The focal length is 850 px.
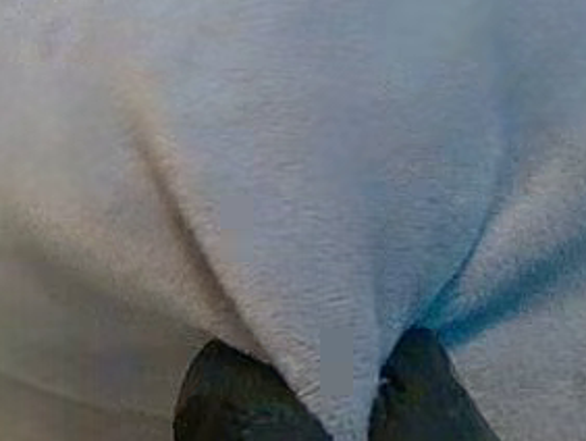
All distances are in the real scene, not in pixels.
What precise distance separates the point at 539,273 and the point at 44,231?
0.060 meters

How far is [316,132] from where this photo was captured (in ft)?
0.298

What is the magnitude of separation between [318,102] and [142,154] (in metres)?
0.020

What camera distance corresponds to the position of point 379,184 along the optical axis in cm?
9.0

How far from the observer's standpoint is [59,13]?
12.0cm

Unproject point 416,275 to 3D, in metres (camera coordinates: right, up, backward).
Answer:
(0.013, -0.006, -0.089)

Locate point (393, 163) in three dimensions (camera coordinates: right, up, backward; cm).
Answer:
(1.1, 0.6, -9.3)

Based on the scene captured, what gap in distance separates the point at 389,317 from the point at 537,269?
0.094 feet

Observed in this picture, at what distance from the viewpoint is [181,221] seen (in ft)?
0.281

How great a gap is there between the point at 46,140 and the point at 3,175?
10 millimetres

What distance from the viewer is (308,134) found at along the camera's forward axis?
0.296ft

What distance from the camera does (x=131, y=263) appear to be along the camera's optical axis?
0.089 metres

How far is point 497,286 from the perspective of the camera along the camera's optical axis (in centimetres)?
10.0

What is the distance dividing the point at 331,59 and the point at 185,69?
16 mm

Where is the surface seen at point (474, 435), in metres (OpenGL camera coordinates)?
(0.015, -0.018, -0.070)

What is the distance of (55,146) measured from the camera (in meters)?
0.103

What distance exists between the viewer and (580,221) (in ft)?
0.349
